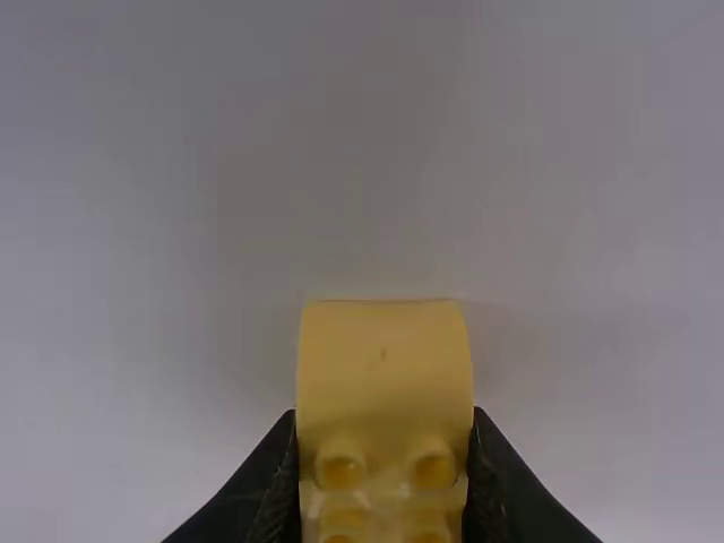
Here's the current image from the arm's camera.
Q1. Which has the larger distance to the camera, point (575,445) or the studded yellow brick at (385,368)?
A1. Point (575,445).

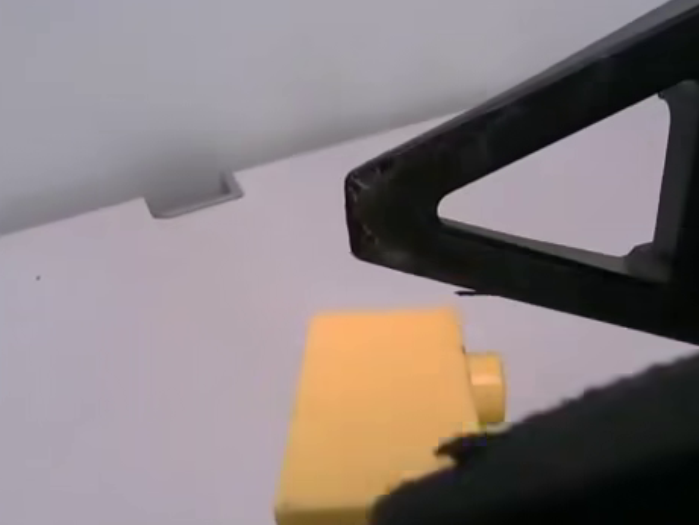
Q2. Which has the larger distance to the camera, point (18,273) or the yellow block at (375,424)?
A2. Point (18,273).

